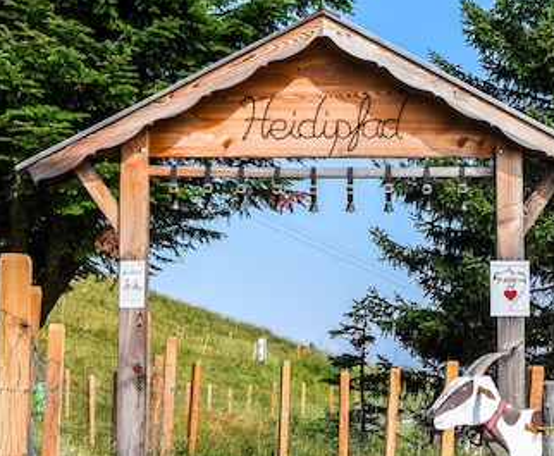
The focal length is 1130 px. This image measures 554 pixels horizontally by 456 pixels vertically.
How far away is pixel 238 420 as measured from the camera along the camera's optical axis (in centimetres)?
2203

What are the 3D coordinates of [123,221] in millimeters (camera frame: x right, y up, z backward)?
(-1293, 60, -9714)

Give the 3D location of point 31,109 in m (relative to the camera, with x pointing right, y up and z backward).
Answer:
(-3.07, 1.49, -14.51)

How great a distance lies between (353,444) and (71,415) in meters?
8.67

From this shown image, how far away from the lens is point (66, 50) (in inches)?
566

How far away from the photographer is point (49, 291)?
17337 millimetres

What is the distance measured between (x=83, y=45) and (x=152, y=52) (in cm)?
122

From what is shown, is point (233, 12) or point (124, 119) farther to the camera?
point (233, 12)

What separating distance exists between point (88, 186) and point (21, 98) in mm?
5592

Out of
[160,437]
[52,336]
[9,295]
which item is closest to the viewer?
[9,295]

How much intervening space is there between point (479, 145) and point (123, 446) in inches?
155

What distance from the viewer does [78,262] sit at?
17.5 metres

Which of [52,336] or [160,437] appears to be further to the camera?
[160,437]

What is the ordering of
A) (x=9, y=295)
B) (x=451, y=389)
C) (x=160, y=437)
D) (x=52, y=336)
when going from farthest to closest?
(x=160, y=437)
(x=52, y=336)
(x=451, y=389)
(x=9, y=295)

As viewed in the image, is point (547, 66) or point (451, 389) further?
point (547, 66)

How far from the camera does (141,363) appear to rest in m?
9.60

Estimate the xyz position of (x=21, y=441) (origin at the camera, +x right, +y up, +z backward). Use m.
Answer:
(-1.21, -1.02, -5.55)

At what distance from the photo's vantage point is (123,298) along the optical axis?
970cm

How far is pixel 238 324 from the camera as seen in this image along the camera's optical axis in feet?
143

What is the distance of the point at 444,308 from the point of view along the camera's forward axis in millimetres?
17208

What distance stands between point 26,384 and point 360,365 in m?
13.4

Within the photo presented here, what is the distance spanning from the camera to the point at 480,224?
16.1 m

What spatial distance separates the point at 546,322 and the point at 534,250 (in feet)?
5.90
